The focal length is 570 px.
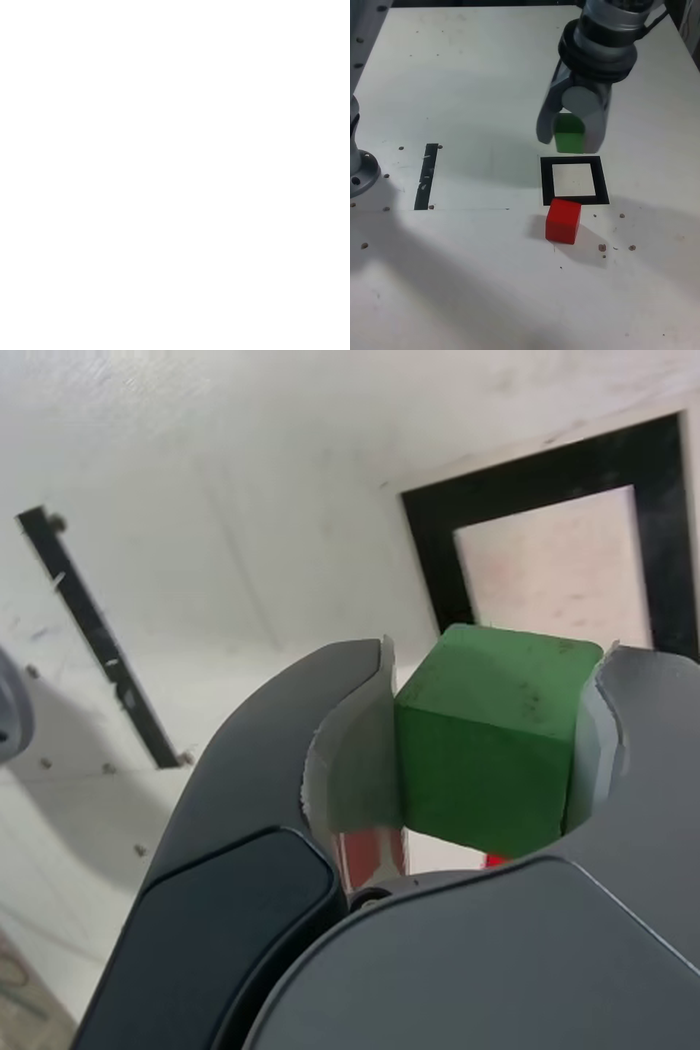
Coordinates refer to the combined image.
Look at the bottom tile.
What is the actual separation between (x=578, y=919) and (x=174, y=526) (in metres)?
0.246

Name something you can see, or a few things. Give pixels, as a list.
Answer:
- green cube (492, 737)

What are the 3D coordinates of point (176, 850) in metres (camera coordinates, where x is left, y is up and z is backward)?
(0.022, -0.020, -0.075)

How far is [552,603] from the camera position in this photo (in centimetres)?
21.1

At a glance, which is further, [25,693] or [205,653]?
[25,693]

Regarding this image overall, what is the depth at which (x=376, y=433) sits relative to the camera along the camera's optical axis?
0.674 ft

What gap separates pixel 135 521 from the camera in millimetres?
263

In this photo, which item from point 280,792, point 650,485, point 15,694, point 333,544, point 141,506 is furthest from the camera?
point 15,694

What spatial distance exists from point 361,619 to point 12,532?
0.185 meters

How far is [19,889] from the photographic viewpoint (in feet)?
1.567

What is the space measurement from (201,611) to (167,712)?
69mm

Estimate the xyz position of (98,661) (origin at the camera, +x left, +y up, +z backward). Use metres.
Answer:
(0.134, 0.021, -0.315)

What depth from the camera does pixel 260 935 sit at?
0.208 ft

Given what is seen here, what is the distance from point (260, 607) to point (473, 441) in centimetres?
11.6

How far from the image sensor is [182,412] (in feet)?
0.753

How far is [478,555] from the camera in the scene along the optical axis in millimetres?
213

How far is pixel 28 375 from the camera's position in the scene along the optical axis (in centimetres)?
24.7

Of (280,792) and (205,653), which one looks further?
(205,653)
